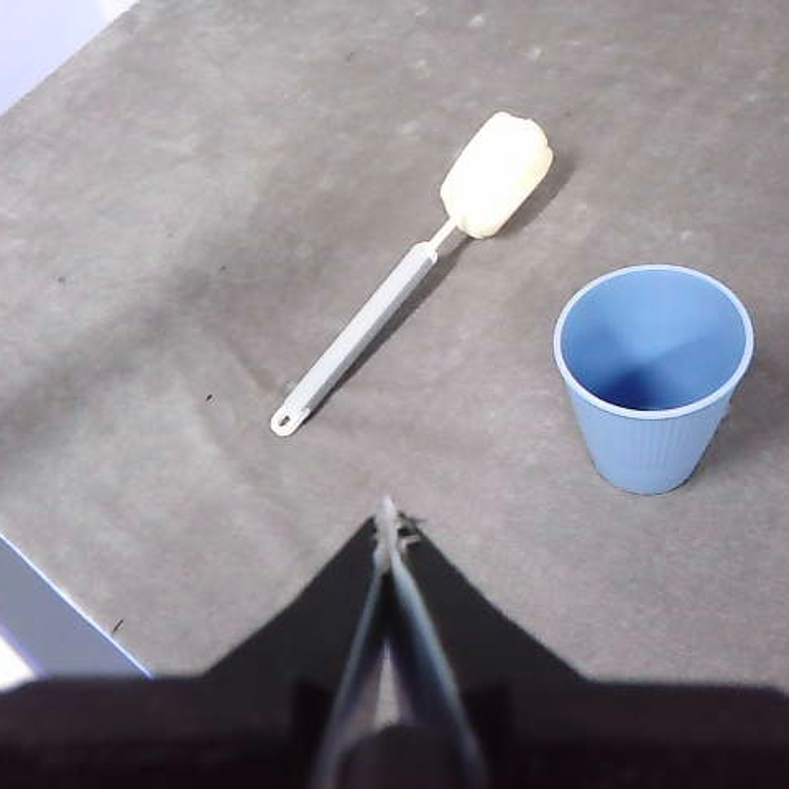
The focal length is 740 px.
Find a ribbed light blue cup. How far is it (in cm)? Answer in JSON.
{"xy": [651, 346], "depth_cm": 38.5}
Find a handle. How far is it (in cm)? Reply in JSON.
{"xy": [418, 262], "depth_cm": 50.7}
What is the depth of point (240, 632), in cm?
41.7
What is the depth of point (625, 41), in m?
0.605
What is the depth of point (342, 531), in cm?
43.5
